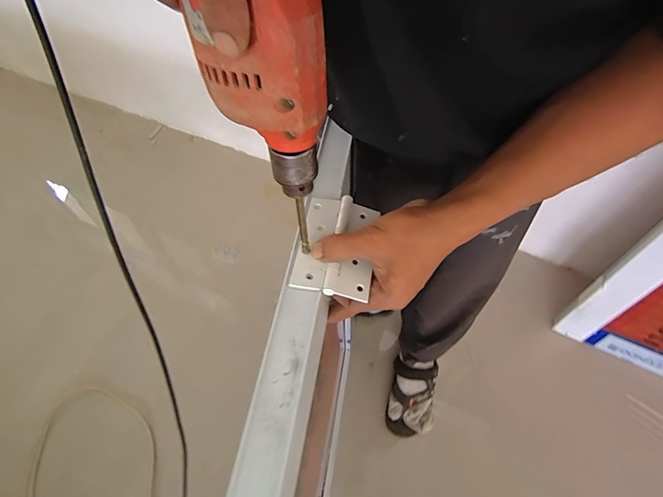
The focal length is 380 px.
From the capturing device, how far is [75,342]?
1.237 m

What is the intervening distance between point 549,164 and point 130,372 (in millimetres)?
1211

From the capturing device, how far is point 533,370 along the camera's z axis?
3.742 feet

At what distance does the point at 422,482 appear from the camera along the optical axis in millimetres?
1104

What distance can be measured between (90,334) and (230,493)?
124.9 cm

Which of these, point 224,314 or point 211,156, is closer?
point 224,314

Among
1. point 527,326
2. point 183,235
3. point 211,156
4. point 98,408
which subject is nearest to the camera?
point 98,408

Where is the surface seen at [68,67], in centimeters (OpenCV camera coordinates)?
(-101.7, -70.0, 147.5)

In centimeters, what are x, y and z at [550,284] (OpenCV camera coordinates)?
(69.3, 11.4, 121.1)

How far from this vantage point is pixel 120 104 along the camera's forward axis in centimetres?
163.3

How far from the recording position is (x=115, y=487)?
0.971m

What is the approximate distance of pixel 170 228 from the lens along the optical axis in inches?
55.43

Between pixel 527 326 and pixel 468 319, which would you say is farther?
pixel 527 326

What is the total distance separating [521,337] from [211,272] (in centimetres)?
101.1

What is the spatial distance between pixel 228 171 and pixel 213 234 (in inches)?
12.13

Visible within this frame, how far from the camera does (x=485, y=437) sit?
1.098 m

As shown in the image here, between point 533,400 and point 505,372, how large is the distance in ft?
0.334

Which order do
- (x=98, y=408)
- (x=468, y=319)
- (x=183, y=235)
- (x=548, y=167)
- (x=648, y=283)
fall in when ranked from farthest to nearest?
(x=183, y=235) > (x=98, y=408) > (x=648, y=283) > (x=468, y=319) > (x=548, y=167)

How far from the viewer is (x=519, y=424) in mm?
1084

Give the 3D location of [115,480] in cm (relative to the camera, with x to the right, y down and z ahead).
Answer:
(-55.3, 59.5, 97.9)

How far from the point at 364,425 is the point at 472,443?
13.37 inches

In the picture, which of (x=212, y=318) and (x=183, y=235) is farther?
(x=183, y=235)

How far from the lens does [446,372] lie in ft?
4.068
